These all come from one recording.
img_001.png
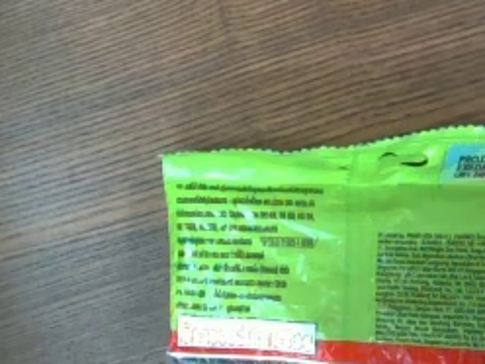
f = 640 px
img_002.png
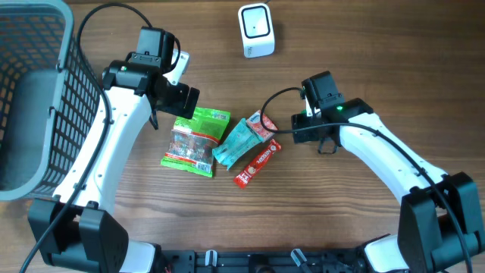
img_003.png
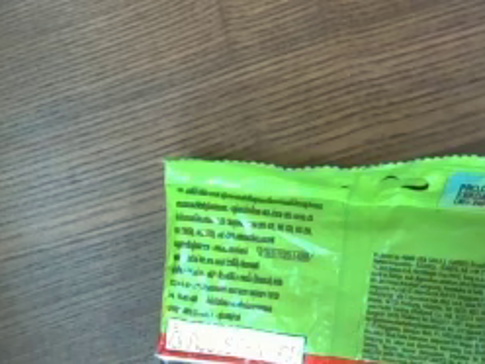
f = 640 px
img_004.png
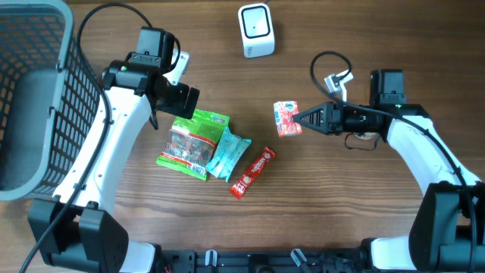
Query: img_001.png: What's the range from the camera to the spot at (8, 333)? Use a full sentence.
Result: In camera coordinates, the spot at (8, 333) has a depth of 10.1 inches.
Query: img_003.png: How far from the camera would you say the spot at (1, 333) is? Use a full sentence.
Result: The distance from the camera to the spot at (1, 333) is 10.2 inches.
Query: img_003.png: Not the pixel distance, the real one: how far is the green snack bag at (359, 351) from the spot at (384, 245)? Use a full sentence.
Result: The vector from the green snack bag at (359, 351) to the spot at (384, 245) has a length of 1.5 inches.
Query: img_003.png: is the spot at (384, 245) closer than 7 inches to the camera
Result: No.
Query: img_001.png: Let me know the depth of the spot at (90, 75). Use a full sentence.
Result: By my estimate, the spot at (90, 75) is 9.8 inches from the camera.
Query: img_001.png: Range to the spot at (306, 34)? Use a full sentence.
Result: The distance from the camera to the spot at (306, 34) is 9.7 inches.
